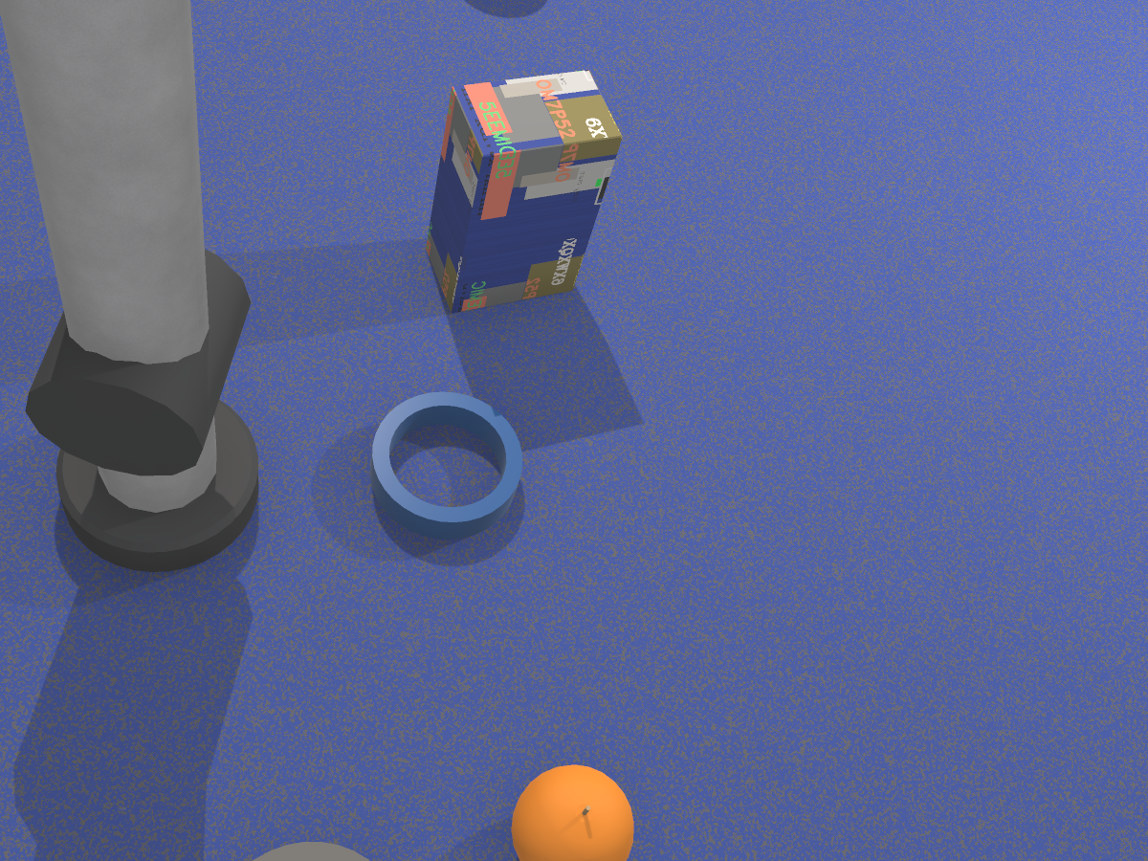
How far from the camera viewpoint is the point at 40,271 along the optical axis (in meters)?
0.870

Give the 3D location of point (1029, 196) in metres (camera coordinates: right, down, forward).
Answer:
(0.392, -0.201, 1.107)

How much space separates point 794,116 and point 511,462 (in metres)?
0.453

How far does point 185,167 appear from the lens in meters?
0.540

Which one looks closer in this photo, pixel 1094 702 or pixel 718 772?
pixel 718 772

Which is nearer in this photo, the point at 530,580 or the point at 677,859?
the point at 677,859

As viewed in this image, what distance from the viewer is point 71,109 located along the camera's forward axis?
0.485 meters

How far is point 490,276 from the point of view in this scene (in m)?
0.898

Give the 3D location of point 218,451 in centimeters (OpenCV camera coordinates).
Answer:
(-21.8, 1.3, 78.8)

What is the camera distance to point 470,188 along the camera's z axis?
2.690 feet

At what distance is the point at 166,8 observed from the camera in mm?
466

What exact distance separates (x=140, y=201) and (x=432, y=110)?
0.515 metres

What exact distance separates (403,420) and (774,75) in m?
0.505

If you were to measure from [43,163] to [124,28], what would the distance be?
9.1cm

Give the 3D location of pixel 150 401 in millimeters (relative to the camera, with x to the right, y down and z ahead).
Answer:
(-206, -14, 626)

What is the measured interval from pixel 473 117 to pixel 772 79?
0.412 metres

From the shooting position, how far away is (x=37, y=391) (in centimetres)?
63.2

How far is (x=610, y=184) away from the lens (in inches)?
40.02

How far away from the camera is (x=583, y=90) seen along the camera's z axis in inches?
32.73

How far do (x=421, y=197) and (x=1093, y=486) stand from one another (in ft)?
1.794
